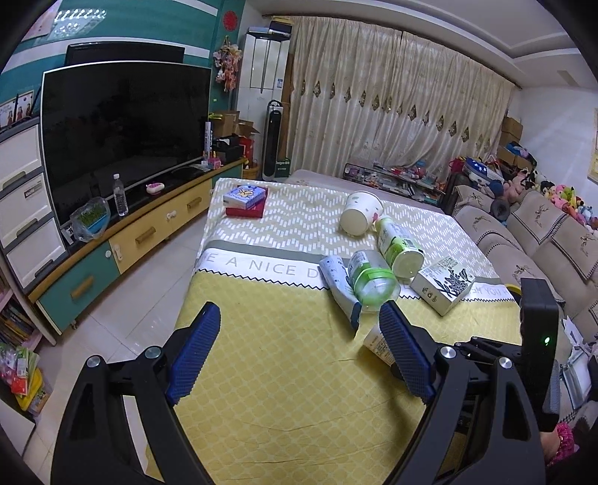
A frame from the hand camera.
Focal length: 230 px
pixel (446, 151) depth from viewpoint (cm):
230
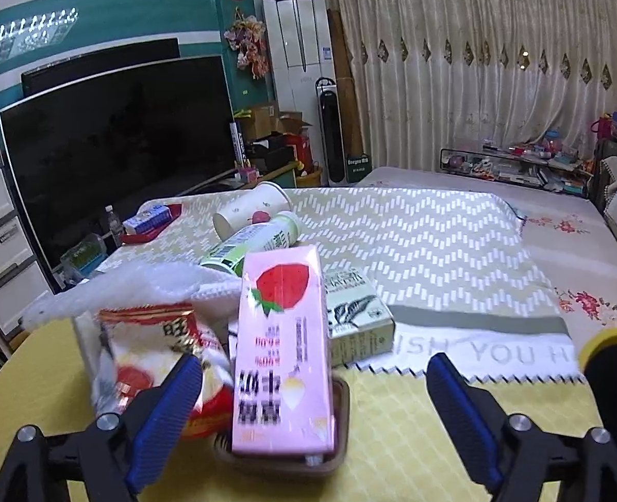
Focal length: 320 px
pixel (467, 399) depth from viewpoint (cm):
7
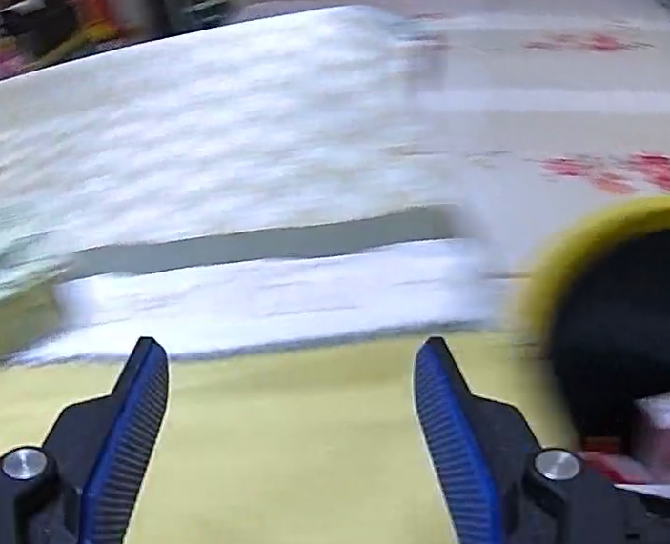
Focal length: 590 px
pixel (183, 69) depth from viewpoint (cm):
39
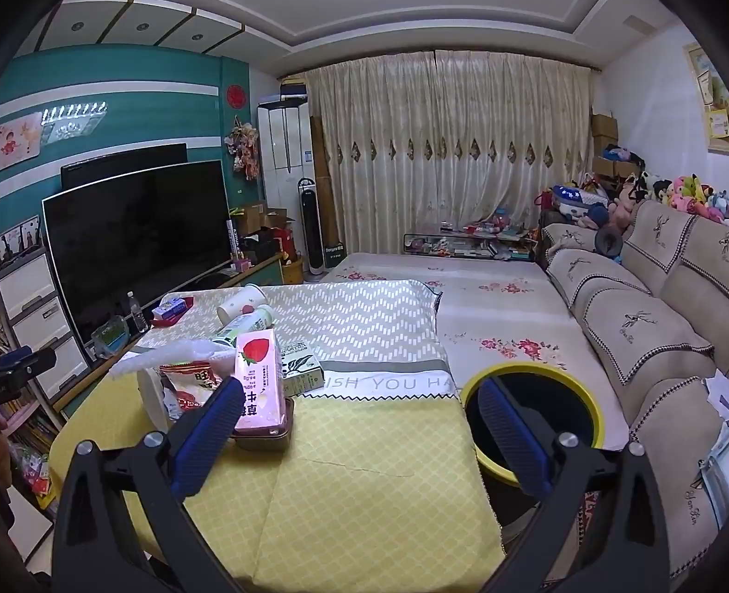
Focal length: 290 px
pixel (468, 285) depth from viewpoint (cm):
186
